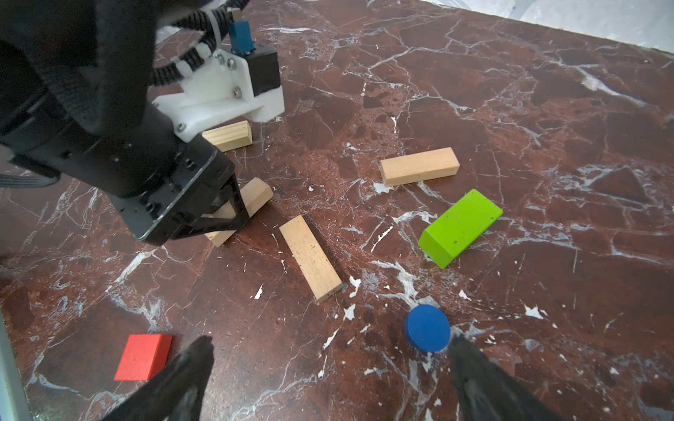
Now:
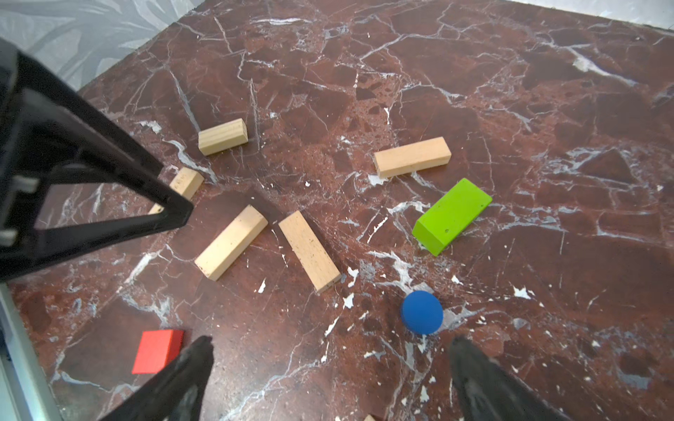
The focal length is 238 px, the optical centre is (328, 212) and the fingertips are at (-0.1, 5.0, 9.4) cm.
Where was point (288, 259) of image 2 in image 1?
[287, 265]
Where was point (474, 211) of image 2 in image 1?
[484, 223]
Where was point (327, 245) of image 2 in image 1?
[329, 252]
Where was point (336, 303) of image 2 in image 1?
[336, 314]
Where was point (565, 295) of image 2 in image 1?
[580, 316]
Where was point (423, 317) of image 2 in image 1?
[428, 333]
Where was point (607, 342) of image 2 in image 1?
[626, 369]
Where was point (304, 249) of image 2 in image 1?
[304, 256]
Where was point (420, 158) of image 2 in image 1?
[427, 167]
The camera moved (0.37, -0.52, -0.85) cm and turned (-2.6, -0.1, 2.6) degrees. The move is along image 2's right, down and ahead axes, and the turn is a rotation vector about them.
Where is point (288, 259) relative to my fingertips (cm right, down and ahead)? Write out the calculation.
In image 1: (287, 265)
Lens distortion: small
Corrected for the turn = (287, 265) rotated by (2.6, 0.1, -2.6) degrees = (290, 256)
Disparity in y = 256 − 259 = -3 px, too small to triangulate
Depth ≈ 23.7 cm
Right of the camera ≈ -4.0 cm
Down from the camera ≈ 4.4 cm
From the fingertips = (right, down, depth) − fingertips = (-4.0, 4.4, 23.7) − (-0.1, 5.0, 9.4) = (-3.9, -0.6, 14.3) cm
Between the fingers? no
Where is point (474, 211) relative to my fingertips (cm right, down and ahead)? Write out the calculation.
In image 1: (484, 223)
Lens distortion: small
Corrected for the turn = (484, 223) rotated by (2.6, 0.1, -2.6) degrees = (485, 205)
Disparity in x = 485 − 474 = 11 px
Pixels from centre = 485 − 328 = 157 px
Depth = (focal length × move right − pixels from centre × move ahead) ÷ disparity = (238 × 0.37 − 157 × (-0.85)) ÷ 11 = (88.06 − (-133.45)) ÷ 11 = 221.51 ÷ 11 = 20.1 cm
Right of the camera = (x − centre x) × depth ÷ focal length = (474 − 328) × 20.1 ÷ 238 = 12.3 cm
Down from the camera = (y − centre y) × depth ÷ focal length = (211 − 212) × 20.1 ÷ 238 = -0.1 cm
From the fingertips = (right, down, depth) − fingertips = (12.3, -0.1, 20.1) − (-0.1, 5.0, 9.4) = (12.4, -5.1, 10.7) cm
Between the fingers? no
